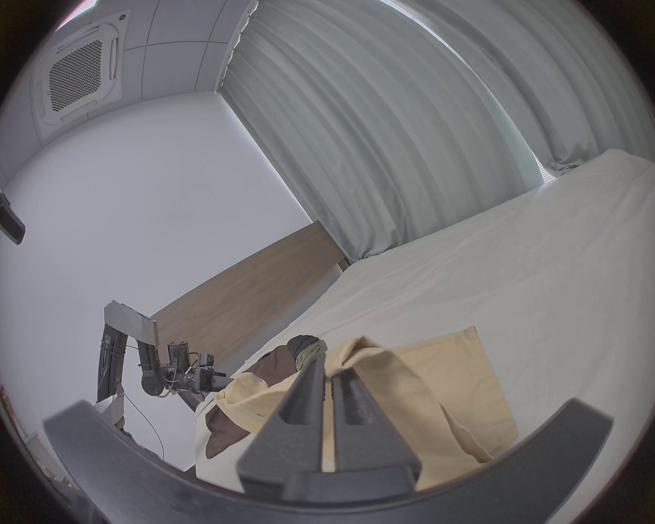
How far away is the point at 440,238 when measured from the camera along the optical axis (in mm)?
812

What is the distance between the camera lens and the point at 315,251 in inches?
54.09

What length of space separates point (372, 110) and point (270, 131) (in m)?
0.919

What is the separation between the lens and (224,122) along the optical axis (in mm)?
1300

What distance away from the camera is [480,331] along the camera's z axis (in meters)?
0.260

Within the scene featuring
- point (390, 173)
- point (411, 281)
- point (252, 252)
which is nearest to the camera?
point (411, 281)

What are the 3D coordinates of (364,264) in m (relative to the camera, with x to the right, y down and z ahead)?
(0.261, 0.021, 1.255)

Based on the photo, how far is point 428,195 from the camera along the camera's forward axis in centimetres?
91.5

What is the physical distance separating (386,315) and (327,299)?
519 millimetres

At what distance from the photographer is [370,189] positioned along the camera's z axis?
1.094 m

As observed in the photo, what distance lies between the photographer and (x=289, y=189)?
1484mm

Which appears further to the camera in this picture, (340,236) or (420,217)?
(340,236)

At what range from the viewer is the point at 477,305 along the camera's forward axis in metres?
0.319

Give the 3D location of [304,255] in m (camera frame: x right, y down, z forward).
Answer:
(-0.170, -0.049, 1.310)

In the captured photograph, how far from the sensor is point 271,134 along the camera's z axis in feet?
4.253

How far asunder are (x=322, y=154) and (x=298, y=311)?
1.117 meters

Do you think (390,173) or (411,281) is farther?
(390,173)

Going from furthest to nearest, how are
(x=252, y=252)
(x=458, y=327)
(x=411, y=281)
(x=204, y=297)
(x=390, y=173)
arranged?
(x=252, y=252)
(x=390, y=173)
(x=204, y=297)
(x=411, y=281)
(x=458, y=327)

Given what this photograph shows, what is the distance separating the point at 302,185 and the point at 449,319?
4.509ft

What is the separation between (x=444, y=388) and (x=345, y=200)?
124.1cm

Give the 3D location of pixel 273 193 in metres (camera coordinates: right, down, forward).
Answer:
(-0.455, -0.578, 1.404)

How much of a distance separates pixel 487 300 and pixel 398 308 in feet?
0.863

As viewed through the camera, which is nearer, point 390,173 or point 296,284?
point 390,173
